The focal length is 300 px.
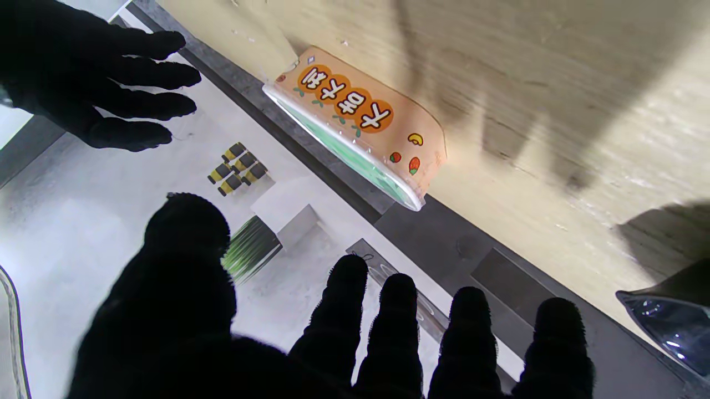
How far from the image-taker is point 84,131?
0.212m

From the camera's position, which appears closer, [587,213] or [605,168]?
[605,168]

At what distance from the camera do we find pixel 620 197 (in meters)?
0.134

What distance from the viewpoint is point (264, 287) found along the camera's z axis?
56.9 centimetres

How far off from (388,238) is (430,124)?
1.092ft

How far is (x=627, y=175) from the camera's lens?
0.120m

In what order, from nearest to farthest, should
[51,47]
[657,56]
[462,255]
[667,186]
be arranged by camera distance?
1. [657,56]
2. [667,186]
3. [51,47]
4. [462,255]

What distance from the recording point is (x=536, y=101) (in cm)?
11.8

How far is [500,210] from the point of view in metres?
0.246

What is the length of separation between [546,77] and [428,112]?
85 mm

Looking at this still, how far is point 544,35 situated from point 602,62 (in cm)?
1.8

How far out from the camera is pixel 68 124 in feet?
0.698

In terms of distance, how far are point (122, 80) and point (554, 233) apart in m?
0.349

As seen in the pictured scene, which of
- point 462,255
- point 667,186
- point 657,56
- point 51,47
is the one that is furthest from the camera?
point 462,255

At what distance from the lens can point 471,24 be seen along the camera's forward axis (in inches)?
4.19

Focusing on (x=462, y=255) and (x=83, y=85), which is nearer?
(x=83, y=85)

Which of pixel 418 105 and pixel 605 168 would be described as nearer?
pixel 605 168

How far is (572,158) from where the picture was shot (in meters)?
0.133

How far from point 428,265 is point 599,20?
428 millimetres

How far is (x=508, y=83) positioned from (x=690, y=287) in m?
0.114

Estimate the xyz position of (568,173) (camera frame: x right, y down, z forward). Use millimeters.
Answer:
(99, -14, 144)

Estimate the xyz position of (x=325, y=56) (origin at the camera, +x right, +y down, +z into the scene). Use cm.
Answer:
(-2.4, -10.2, 21.0)

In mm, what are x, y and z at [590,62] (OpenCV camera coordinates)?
(69, -42, 90)
